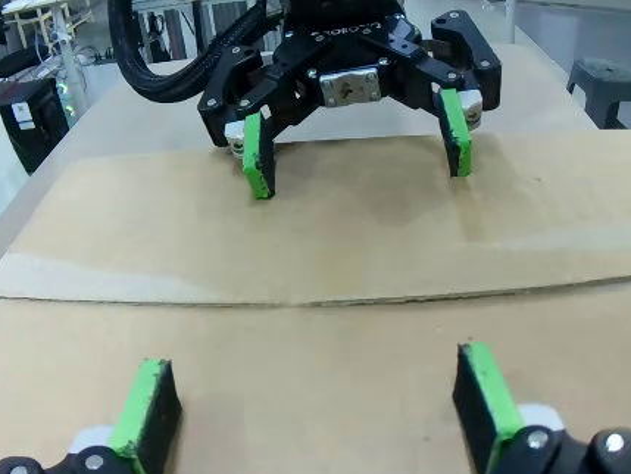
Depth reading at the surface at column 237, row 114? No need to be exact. 25 centimetres
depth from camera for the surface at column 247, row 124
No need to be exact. 24 centimetres
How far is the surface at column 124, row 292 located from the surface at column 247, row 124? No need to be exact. 10 centimetres
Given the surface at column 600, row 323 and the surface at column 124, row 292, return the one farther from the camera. the surface at column 124, row 292
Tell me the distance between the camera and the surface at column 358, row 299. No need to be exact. 19 centimetres
